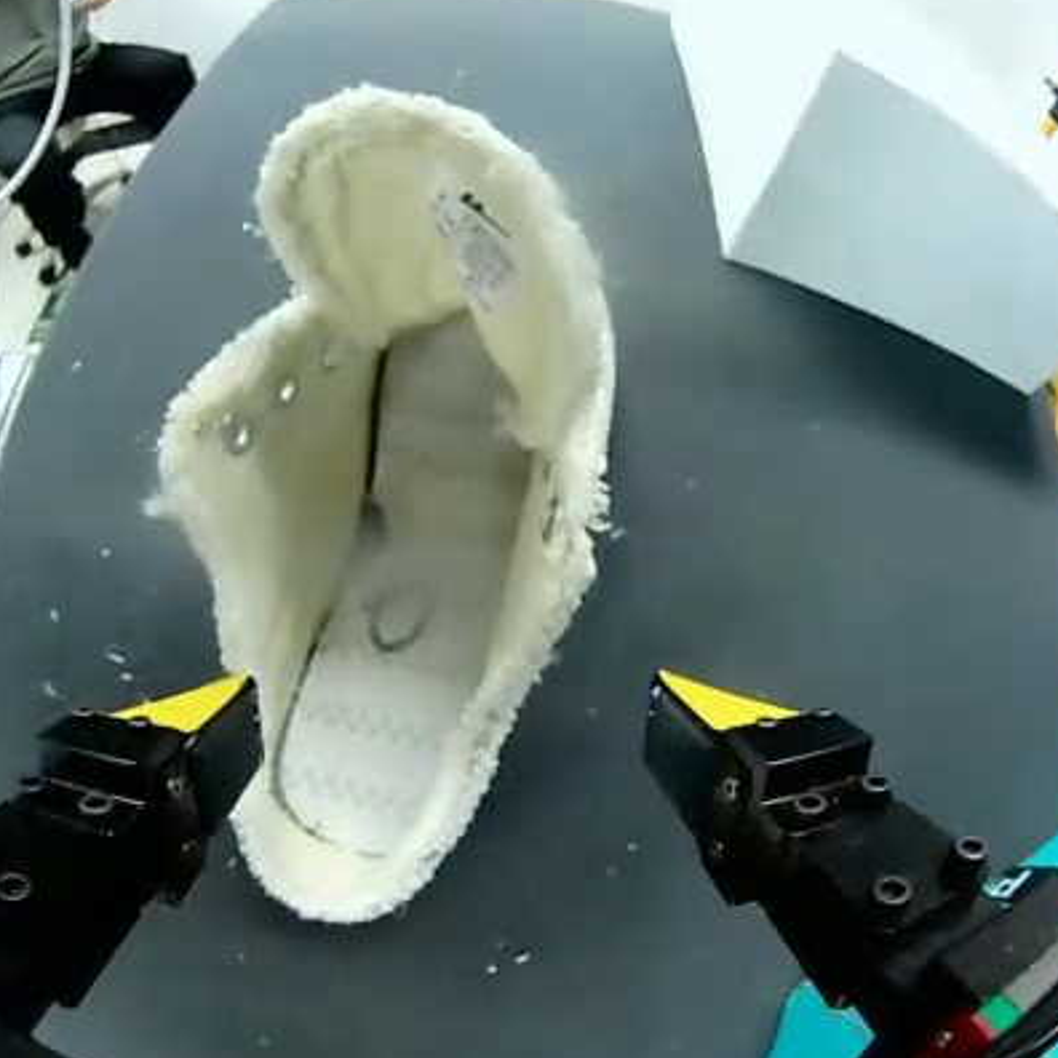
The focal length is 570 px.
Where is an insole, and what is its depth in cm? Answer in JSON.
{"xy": [399, 653], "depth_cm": 18.2}
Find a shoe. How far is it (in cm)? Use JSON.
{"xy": [383, 466], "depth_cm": 20.9}
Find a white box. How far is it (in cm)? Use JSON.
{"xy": [880, 180], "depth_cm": 18.1}
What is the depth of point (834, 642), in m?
0.20
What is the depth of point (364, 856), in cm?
15.4
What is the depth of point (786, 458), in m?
0.23
